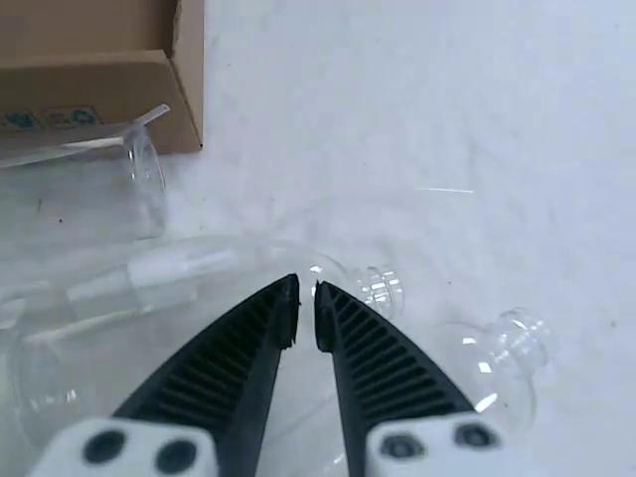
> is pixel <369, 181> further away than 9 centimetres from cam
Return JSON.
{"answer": true}
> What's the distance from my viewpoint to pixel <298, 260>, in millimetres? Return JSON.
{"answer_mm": 208}
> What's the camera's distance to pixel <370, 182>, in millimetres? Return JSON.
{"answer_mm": 224}
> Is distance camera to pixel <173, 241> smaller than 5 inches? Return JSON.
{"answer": false}
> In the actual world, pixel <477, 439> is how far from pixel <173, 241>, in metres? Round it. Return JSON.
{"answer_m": 0.17}
